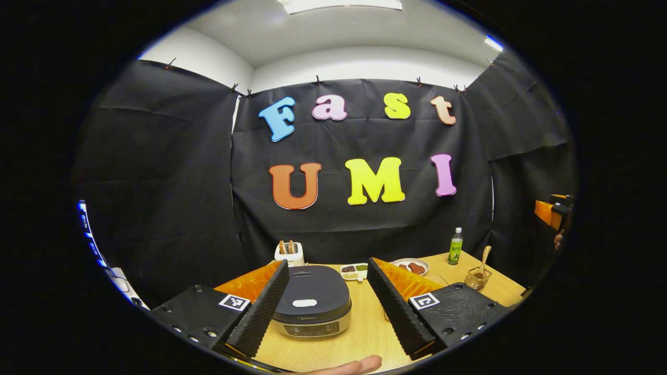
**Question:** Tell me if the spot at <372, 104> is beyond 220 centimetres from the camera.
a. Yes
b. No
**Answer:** b.

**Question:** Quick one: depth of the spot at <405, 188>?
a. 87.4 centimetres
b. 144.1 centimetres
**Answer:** a.

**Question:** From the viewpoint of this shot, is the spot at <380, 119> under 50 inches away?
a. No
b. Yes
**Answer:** b.

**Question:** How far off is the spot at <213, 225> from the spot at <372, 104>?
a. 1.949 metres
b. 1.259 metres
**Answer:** b.

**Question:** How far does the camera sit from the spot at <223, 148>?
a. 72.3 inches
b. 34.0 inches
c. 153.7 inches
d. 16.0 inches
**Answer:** b.

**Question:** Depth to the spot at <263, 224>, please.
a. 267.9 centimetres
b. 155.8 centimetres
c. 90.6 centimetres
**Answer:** c.

